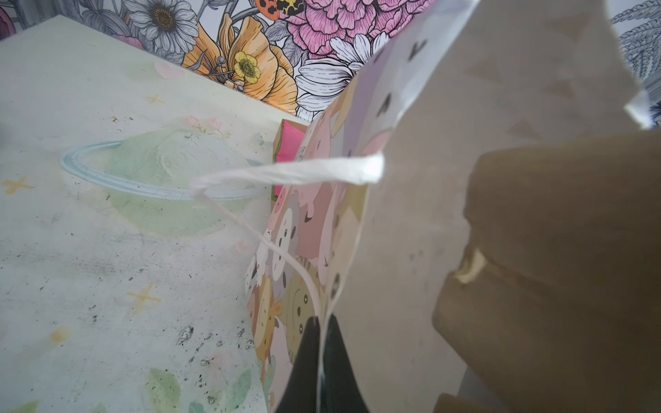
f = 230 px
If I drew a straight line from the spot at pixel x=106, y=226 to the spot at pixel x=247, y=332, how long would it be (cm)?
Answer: About 20.2 centimeters.
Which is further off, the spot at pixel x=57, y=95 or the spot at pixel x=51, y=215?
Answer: The spot at pixel x=57, y=95.
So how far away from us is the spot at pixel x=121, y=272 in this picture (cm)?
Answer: About 25.3 centimeters.
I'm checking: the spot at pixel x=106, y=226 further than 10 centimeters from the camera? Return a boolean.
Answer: True
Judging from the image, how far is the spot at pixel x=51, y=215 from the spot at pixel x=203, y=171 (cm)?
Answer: About 17.1 centimeters.
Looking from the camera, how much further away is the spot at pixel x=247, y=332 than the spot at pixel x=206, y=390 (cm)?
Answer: About 4.3 centimeters.
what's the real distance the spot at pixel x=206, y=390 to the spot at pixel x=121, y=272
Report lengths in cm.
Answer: About 14.9 centimeters.
